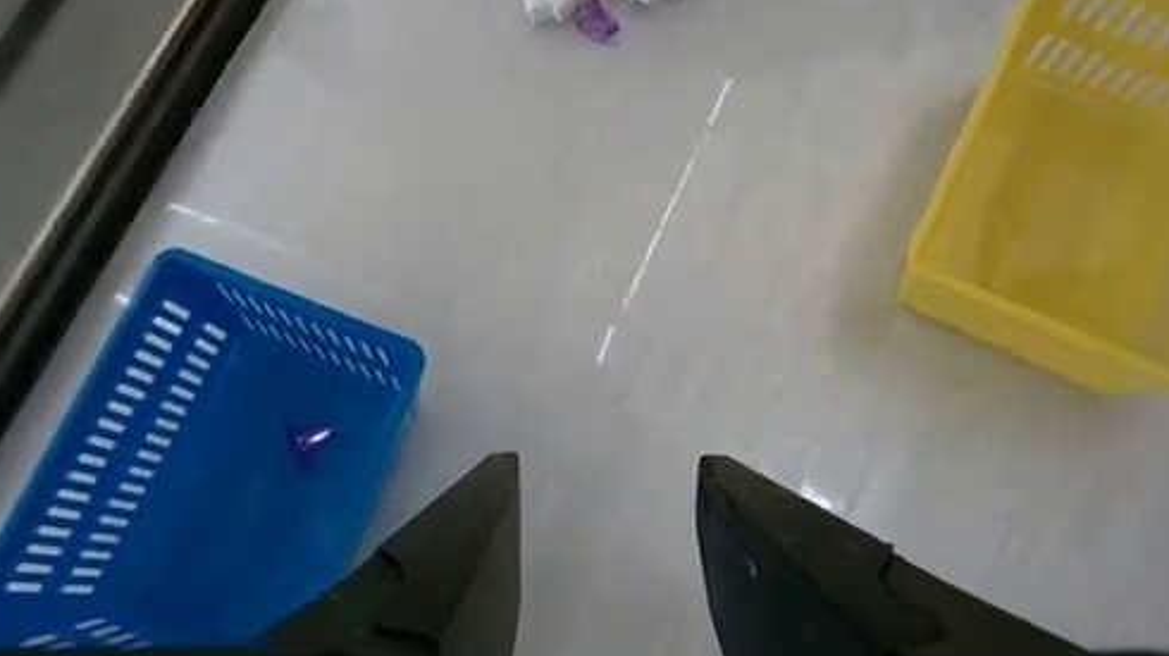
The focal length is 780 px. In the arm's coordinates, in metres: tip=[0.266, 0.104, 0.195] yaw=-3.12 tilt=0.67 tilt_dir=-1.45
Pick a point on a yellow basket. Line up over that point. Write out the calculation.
Yellow basket: at (1110, 225)
Spot straight below the gripper: (611, 563)
Gap right in the picture ~ 0.209 m
Gap up in the picture ~ 0.133 m
Picture right, in the arm's axes = (cos(yaw), sin(yaw)) = (cos(-3.12), sin(-3.12)) = (-1.000, -0.022)
Picture up, in the arm's axes = (-sin(yaw), cos(yaw)) = (0.022, -1.000)
Move = gap right * picture right + gap up * picture up = 0.209 * (-1.000, -0.022) + 0.133 * (0.022, -1.000) = (-0.206, -0.138) m
Target = tip + move = (0.266, 0.104) + (-0.206, -0.138) = (0.060, -0.034) m
Length of the move = sqrt((-0.206)**2 + (-0.138)**2) = 0.248 m
Lined up before moving (within 0.02 m)? 0.248 >= 0.02, so no
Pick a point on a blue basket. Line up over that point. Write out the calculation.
Blue basket: at (187, 525)
Spot straight below the gripper: (611, 563)
Gap right in the picture ~ -0.172 m
Gap up in the picture ~ 0.015 m
Picture right, in the arm's axes = (cos(yaw), sin(yaw)) = (cos(-3.12), sin(-3.12)) = (-1.000, -0.022)
Picture up, in the arm's axes = (-sin(yaw), cos(yaw)) = (0.022, -1.000)
Move = gap right * picture right + gap up * picture up = -0.172 * (-1.000, -0.022) + 0.015 * (0.022, -1.000) = (0.172, -0.011) m
Target = tip + move = (0.266, 0.104) + (0.172, -0.011) = (0.438, 0.093) m
Length of the move = sqrt(0.172**2 + (-0.011)**2) = 0.172 m
Lined up before moving (within 0.02 m)? 0.172 >= 0.02, so no
